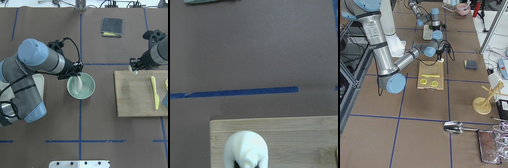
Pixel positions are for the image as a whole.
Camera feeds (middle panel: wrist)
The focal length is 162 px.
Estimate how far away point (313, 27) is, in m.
0.275
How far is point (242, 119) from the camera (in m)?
0.264
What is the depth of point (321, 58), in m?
0.266
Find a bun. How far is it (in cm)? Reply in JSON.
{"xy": [246, 148], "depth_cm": 13.9}
